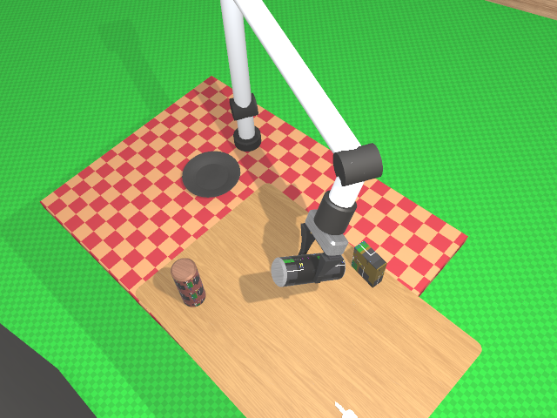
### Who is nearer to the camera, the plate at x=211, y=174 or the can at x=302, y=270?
the can

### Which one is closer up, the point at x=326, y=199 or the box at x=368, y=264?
the point at x=326, y=199

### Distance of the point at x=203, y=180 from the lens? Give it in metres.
approximately 1.31 metres

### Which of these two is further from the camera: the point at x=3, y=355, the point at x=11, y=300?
the point at x=11, y=300

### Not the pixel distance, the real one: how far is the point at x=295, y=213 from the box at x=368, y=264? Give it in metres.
approximately 0.24 metres

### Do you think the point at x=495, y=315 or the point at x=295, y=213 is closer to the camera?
the point at x=295, y=213

